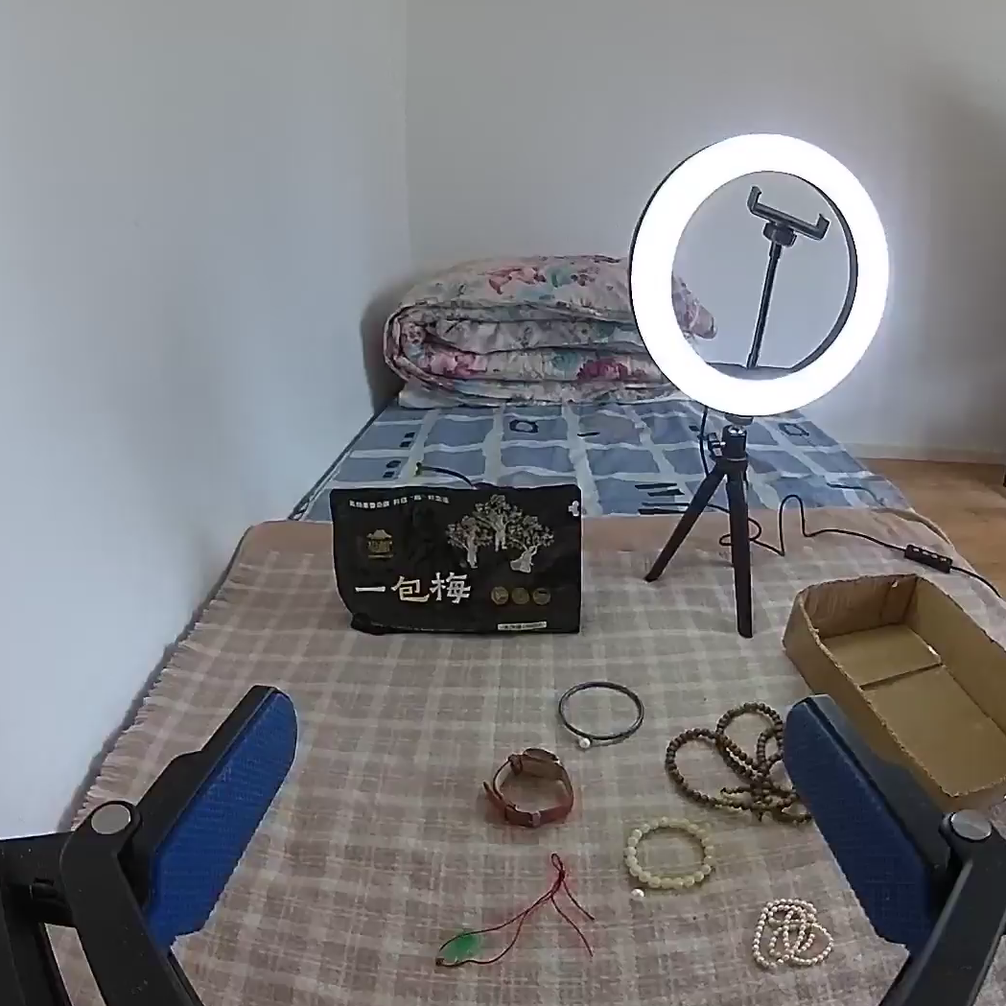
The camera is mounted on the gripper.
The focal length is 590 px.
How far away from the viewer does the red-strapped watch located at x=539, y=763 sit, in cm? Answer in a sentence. The distance between the lens and the red-strapped watch located at x=539, y=763 is 40.8 cm.
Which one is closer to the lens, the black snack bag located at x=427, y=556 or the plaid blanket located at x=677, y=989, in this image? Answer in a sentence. Of the black snack bag located at x=427, y=556 and the plaid blanket located at x=677, y=989, the shallower in depth is the plaid blanket.
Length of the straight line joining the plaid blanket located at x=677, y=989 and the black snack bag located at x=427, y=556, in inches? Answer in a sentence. In the real scene, the plaid blanket located at x=677, y=989 and the black snack bag located at x=427, y=556 are separated by 16.5 in, point to point.
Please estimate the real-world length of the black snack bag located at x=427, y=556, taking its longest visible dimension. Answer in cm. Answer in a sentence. In real life, the black snack bag located at x=427, y=556 is about 23.4 cm long.
